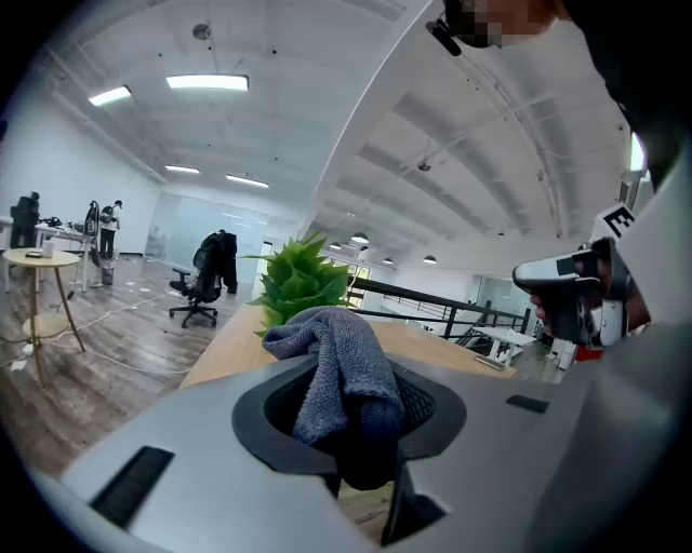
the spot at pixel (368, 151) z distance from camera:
2.72 m.
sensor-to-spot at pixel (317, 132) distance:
2.43 m.
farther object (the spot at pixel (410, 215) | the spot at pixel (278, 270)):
The spot at pixel (410, 215).
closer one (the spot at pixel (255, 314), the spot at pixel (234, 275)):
The spot at pixel (255, 314).
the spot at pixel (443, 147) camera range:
1.87 m.
